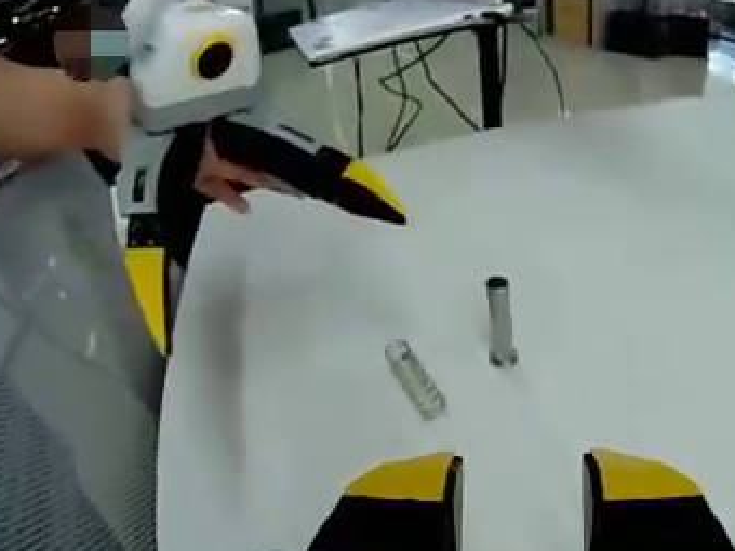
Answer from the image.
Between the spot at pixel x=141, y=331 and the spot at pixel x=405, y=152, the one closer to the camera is the spot at pixel x=141, y=331.
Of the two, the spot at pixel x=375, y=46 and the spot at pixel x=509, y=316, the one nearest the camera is the spot at pixel x=509, y=316.
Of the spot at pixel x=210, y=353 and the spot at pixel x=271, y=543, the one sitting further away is the spot at pixel x=210, y=353.
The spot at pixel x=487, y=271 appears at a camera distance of 0.319 metres.
